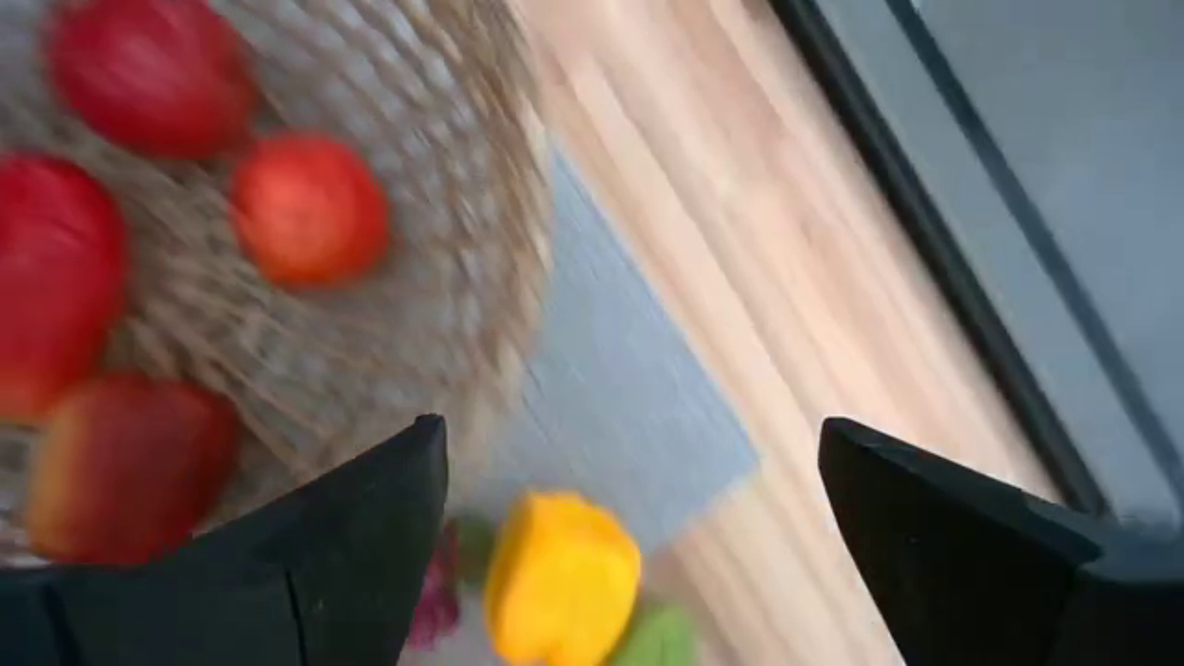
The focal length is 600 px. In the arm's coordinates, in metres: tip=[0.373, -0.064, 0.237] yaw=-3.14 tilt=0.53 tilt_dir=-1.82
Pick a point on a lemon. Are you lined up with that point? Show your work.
Lemon: pixel (561, 574)
Going straight down, the gripper lands at: (545, 429)
Error right in the image ≈ 0.004 m
Error up in the image ≈ -0.067 m
Image right, in the arm's axes = (cos(yaw), sin(yaw)) = (cos(-3.14), sin(-3.14)) = (-1.000, -0.002)
Image up, in the arm's axes = (-sin(yaw), cos(yaw)) = (0.002, -1.000)
Move = error right × image right + error up × image up = 0.004 × (-1.000, -0.002) + (-0.067) × (0.002, -1.000) = (-0.004, 0.067) m
New position = tip + move = (0.373, -0.064) + (-0.004, 0.067) = (0.369, 0.003) m
Distance to move = √((-0.004)² + 0.067²) = 0.067 m
Lined up (within 0.02 m)? 0.067 ≥ 0.02, so no
